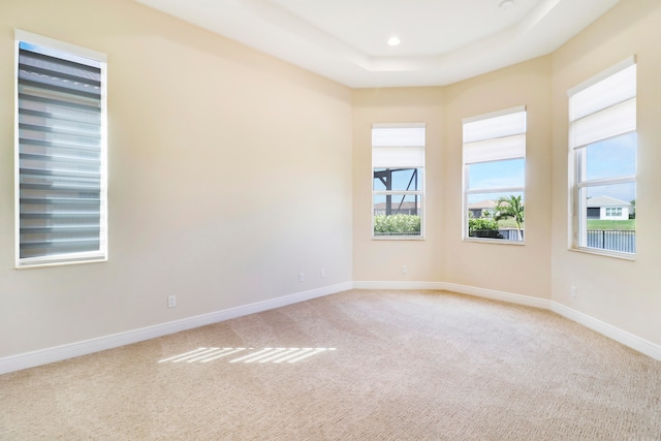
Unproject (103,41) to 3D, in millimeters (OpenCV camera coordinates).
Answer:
(-1971, -1553, 2752)

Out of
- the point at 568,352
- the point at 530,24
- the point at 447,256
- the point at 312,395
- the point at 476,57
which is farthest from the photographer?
the point at 447,256

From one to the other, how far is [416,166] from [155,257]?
3.79m

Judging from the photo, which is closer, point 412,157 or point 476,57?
point 476,57

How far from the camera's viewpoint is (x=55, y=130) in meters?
2.59

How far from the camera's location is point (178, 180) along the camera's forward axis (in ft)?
10.6

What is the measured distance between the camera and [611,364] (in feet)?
8.37

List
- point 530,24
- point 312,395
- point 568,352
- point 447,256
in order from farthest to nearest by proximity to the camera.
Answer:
point 447,256, point 530,24, point 568,352, point 312,395

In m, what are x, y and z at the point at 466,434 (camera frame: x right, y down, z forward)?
(0.75, 1.17, 1.74)

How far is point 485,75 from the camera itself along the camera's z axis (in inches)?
175

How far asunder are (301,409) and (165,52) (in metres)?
3.36

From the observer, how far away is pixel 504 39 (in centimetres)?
372

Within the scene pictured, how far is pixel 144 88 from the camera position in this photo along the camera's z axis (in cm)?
298

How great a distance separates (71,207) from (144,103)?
3.67ft

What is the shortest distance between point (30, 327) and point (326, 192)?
11.2 ft

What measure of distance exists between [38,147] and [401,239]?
431cm

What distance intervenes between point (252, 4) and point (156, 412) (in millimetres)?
3495

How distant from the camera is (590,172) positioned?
3475mm

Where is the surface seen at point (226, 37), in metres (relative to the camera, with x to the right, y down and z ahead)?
(-1.16, -2.04, 3.53)

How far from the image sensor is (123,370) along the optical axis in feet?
7.98

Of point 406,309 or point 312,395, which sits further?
point 406,309

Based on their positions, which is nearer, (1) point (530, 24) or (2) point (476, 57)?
(1) point (530, 24)

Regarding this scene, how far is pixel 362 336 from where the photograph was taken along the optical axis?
123 inches
